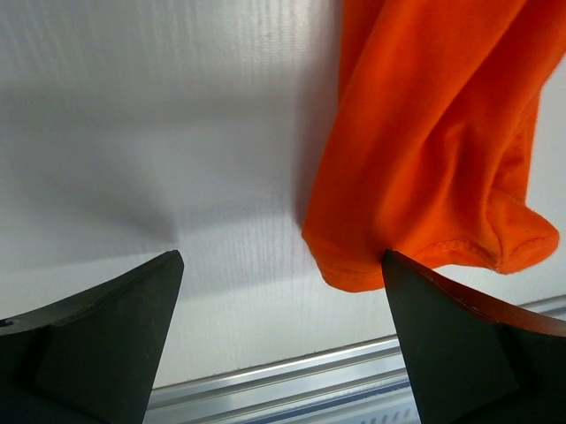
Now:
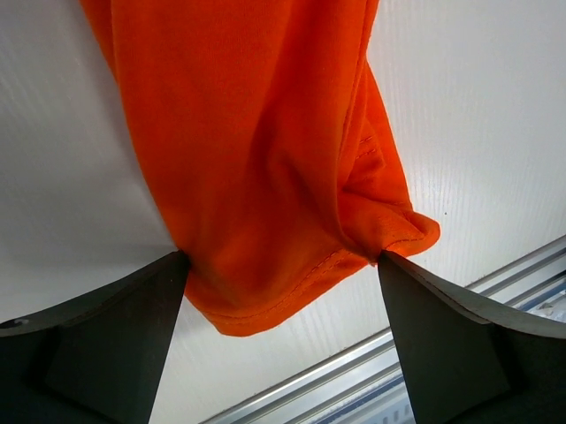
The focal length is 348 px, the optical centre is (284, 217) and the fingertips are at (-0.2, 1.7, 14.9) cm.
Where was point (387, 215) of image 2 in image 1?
[522, 208]
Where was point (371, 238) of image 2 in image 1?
[507, 225]
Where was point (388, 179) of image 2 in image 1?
[515, 178]
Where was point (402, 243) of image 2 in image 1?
[534, 240]
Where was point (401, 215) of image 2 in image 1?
[534, 212]
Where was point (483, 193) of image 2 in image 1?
out of view
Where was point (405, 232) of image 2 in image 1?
[539, 229]
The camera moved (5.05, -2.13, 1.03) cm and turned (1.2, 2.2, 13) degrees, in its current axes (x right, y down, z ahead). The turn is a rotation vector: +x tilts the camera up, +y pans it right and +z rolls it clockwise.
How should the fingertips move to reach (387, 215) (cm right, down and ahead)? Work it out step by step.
Match in image 1: (522, 208)
Lens distortion: small
With the camera's turn undone = (522, 208) rotated by (-1.2, -2.2, -13) degrees = (496, 165)
Disparity in x = 496 − 387 = 109 px
Pixels from centre = 496 − 284 = 212 px
Depth = (focal length × move right − pixels from centre × move ahead) ÷ disparity = (348 × 5.05 − 212 × 1.03) ÷ 109 = (1757.4 − 218.36) ÷ 109 = 1539.04 ÷ 109 = 14.1 cm
Right of the camera = (x − centre x) × depth ÷ focal length = (387 − 284) × 14.1 ÷ 348 = 4.2 cm
Down from the camera = (y − centre y) × depth ÷ focal length = (215 − 217) × 14.1 ÷ 348 = -0.1 cm
Offset = (right, down, depth) − fingertips = (4.2, -0.1, 14.1) − (-0.2, 1.7, 14.9) = (4.4, -1.8, -0.8) cm
Is that point where the fingertips would close? maybe
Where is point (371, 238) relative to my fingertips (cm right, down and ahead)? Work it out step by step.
Match in image 1: (507, 225)
Lens distortion: small
With the camera's turn undone = (507, 225) rotated by (-1.2, -2.2, -13) degrees = (486, 184)
Disparity in x = 486 − 371 = 115 px
Pixels from centre = 486 − 284 = 202 px
Depth = (focal length × move right − pixels from centre × move ahead) ÷ disparity = (348 × 5.05 − 202 × 1.03) ÷ 115 = (1757.4 − 208.06) ÷ 115 = 1549.34 ÷ 115 = 13.5 cm
Right of the camera = (x − centre x) × depth ÷ focal length = (371 − 284) × 13.5 ÷ 348 = 3.4 cm
Down from the camera = (y − centre y) × depth ÷ focal length = (238 − 217) × 13.5 ÷ 348 = 0.8 cm
Offset = (right, down, depth) − fingertips = (3.4, 0.8, 13.5) − (-0.2, 1.7, 14.9) = (3.6, -0.9, -1.4) cm
Is that point where the fingertips would close? maybe
